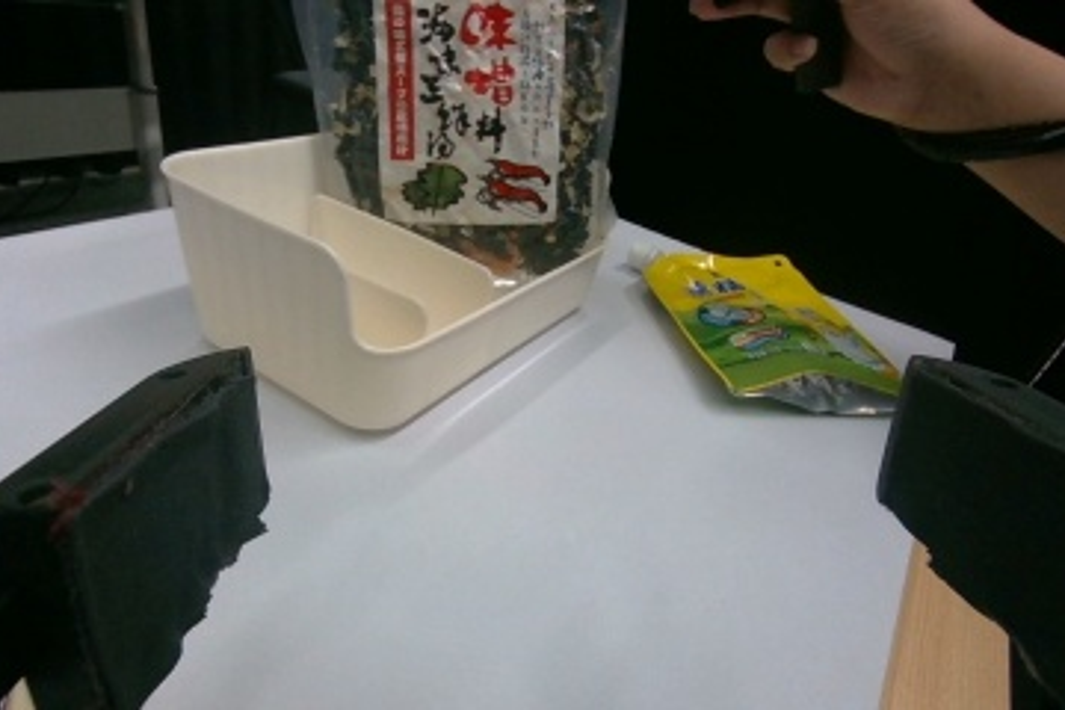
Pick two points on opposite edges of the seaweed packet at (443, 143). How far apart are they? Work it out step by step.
Actual span ≈ 15.5 cm
Edge pixels: (329, 143), (607, 143)
Apparent span = 607 − 329 = 278 px
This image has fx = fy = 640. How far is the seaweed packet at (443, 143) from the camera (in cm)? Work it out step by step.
Depth = focal length × actual span / apparent span = 640 × 15.5 / 278 = 35.7 cm
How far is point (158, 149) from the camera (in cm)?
168.4
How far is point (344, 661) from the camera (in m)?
0.20
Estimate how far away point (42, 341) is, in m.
0.31
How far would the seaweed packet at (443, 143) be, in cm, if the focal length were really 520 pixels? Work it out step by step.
Depth = focal length × actual span / apparent span = 520 × 15.5 / 278 = 29.0 cm
